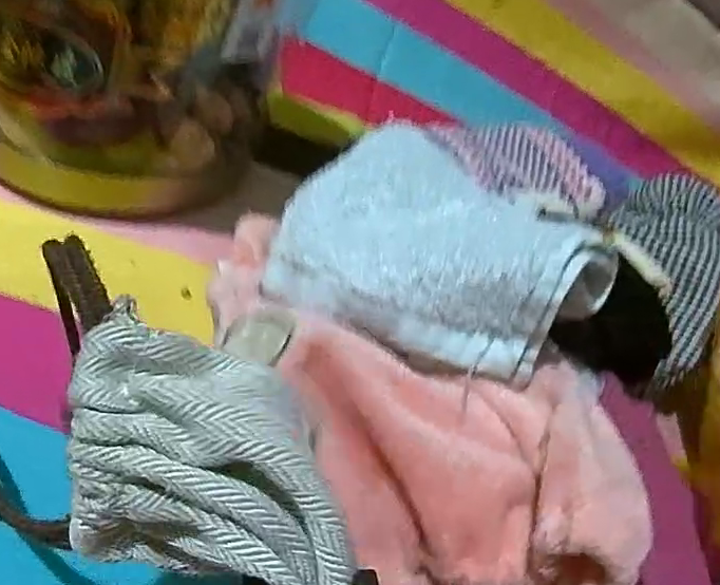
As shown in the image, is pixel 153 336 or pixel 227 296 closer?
pixel 153 336

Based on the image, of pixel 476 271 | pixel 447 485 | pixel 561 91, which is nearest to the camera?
pixel 447 485

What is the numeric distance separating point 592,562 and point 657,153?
19.02 inches

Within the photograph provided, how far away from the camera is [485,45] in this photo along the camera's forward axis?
1.584 ft

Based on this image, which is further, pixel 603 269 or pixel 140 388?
pixel 603 269

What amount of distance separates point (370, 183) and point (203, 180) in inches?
3.05

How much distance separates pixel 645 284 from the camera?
26.0 cm

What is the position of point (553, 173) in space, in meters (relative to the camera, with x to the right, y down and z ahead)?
(0.090, -0.057, 0.292)

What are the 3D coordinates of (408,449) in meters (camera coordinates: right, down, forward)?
(0.012, 0.038, 0.157)

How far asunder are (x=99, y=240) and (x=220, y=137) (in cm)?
6.1

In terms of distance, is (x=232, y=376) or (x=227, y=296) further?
(x=227, y=296)

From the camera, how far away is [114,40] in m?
0.189

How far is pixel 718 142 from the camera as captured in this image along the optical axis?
1.735 ft

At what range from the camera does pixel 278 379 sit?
13.2 cm

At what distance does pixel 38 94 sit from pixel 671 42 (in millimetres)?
498

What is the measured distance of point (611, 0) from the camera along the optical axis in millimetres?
475

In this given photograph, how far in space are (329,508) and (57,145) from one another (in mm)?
173

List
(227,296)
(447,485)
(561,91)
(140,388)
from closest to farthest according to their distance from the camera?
(140,388)
(447,485)
(227,296)
(561,91)

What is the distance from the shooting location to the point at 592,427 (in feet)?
0.542

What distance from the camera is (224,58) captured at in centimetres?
21.2

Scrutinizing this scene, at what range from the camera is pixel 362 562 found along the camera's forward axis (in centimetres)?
14.9

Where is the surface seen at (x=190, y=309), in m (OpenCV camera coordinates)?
(-0.059, 0.005, 0.223)

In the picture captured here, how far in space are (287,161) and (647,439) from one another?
0.208 m
